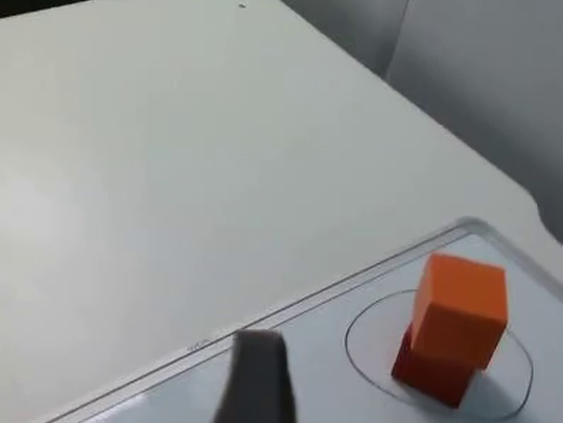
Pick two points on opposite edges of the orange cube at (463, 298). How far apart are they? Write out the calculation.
Actual size ~ 6.8 cm
Endpoints: (449, 362), (472, 262)
Apparent size = sqrt((472 - 449)**2 + (362 - 262)**2) = 103 px
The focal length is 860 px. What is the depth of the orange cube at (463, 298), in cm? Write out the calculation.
Depth = focal length * actual size / apparent size = 860 * 6.8 / 103 = 56.8 cm
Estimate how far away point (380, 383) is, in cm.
61.7
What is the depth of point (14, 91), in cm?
85.7
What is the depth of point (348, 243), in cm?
73.6
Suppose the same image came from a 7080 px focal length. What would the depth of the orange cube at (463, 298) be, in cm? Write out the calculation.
Depth = focal length * actual size / apparent size = 7080 * 6.8 / 103 = 467.4 cm
